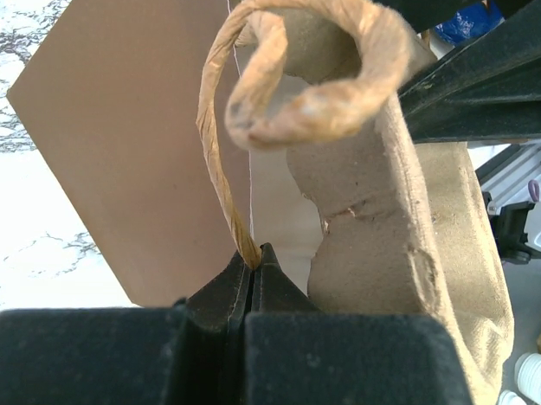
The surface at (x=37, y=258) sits 323 millimetres from the camera.
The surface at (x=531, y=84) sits 100 millimetres from the camera.
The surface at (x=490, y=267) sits 124 millimetres from the camera.
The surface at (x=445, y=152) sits 136 millimetres from the camera.
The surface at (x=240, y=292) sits 90 millimetres from the camera.
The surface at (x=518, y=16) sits 82 millimetres from the camera.
